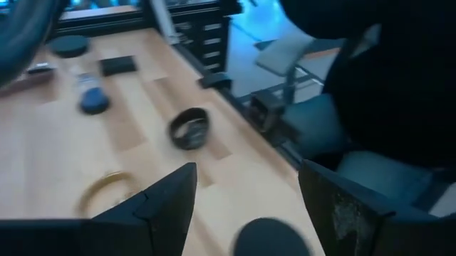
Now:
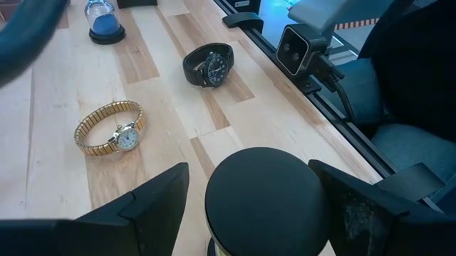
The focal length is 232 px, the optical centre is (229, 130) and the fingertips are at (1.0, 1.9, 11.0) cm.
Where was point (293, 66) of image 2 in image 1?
[261, 125]
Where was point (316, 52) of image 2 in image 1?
[276, 115]
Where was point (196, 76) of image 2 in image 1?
[180, 141]
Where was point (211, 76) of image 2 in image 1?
[193, 140]
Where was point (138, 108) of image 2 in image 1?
[131, 176]
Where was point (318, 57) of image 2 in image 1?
[279, 118]
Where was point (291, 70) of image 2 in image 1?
[260, 127]
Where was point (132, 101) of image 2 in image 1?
[124, 170]
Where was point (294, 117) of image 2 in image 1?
[266, 170]
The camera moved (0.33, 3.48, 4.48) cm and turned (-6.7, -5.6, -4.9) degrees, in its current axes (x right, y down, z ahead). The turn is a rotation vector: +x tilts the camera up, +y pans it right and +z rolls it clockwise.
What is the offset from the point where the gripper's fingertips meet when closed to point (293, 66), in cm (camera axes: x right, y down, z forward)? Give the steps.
Same point in image 1: (261, 125)
Lens distortion: small
Without the rotation = (261, 125) rotated by (6.7, 5.6, 4.9) degrees = (286, 101)
Disparity in y = 101 − 66 = 35 px
Pixels from centre = 101 − 130 = -29 px
Depth = (focal length × move down − pixels from centre × move ahead) ÷ disparity = (232 × 3.48 − (-29) × 4.48) ÷ 35 = (807.36 − (-129.92)) ÷ 35 = 937.28 ÷ 35 = 26.8 cm
Right of the camera = (x − centre x) × depth ÷ focal length = (293 − 229) × 26.8 ÷ 232 = 7.4 cm
Down from the camera = (y − centre y) × depth ÷ focal length = (66 − 130) × 26.8 ÷ 232 = -7.4 cm
Offset = (right, down, depth) − fingertips = (7.4, -7.4, 26.8) − (1.0, 1.9, 11.0) = (6.4, -9.3, 15.8) cm
Between the fingers? no
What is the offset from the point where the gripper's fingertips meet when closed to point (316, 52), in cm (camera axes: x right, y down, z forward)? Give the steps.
Same point in image 1: (276, 115)
Lens distortion: small
Without the rotation = (276, 115) rotated by (6.7, 5.6, 4.9) degrees = (303, 92)
Disparity in y = 92 − 52 = 40 px
Pixels from centre = 92 − 130 = -38 px
Depth = (focal length × move down − pixels from centre × move ahead) ÷ disparity = (232 × 3.48 − (-38) × 4.48) ÷ 40 = (807.36 − (-170.24)) ÷ 40 = 977.6 ÷ 40 = 24.4 cm
Right of the camera ≈ 9.3 cm
Down from the camera ≈ -8.3 cm
Offset = (right, down, depth) − fingertips = (9.3, -8.3, 24.4) − (1.0, 1.9, 11.0) = (8.3, -10.2, 13.4) cm
Between the fingers? no
